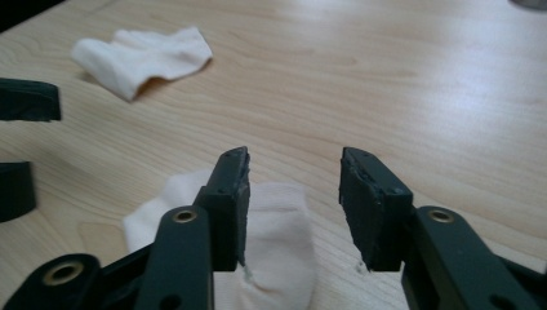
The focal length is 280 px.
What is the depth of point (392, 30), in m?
0.274
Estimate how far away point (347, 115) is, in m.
0.208
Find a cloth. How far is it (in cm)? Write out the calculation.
Location: (145, 54)
Endpoints: (90, 73), (208, 45)
Size in the image = sqrt((208 - 90)**2 + (73 - 45)**2) = 121 px
True size ~ 11.1 cm
Distance = focal length * true size / size in the image = 280 * 11.1 / 121 = 25.7 cm
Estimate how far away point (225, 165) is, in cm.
8.6
